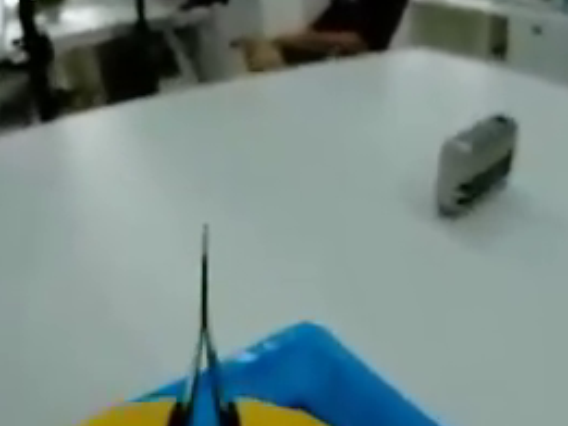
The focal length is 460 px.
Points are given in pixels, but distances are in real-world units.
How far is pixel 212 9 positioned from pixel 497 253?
2.149 meters

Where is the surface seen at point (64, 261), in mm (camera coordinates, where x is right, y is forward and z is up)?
(-175, 341, -42)

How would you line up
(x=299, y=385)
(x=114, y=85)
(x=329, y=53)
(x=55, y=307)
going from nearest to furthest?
(x=299, y=385) → (x=55, y=307) → (x=329, y=53) → (x=114, y=85)

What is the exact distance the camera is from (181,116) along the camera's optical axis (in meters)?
0.645

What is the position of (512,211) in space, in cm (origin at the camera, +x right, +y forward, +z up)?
(22.1, 40.6, -0.3)

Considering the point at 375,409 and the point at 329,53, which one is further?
the point at 329,53

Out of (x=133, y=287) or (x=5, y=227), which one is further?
(x=5, y=227)

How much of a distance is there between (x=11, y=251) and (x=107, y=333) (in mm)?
147

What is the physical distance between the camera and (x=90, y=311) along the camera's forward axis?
29.2 centimetres

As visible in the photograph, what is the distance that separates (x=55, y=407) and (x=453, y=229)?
33.3cm

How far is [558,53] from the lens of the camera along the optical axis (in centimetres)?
204.5

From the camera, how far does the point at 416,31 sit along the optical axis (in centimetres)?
317.7

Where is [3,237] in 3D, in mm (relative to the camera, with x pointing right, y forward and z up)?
(-253, 364, -27)

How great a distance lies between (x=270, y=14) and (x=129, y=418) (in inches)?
164.28

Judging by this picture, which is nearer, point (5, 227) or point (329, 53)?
point (5, 227)

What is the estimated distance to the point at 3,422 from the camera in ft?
0.671

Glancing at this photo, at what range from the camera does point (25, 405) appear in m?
0.218

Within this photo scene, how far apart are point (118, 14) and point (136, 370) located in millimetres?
2274

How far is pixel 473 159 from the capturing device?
1.226 feet

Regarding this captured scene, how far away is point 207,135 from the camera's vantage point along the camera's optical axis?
1.889ft

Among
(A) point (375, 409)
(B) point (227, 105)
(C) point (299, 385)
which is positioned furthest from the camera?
(B) point (227, 105)

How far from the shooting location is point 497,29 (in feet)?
9.438

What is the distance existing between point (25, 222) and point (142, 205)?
11.7 cm
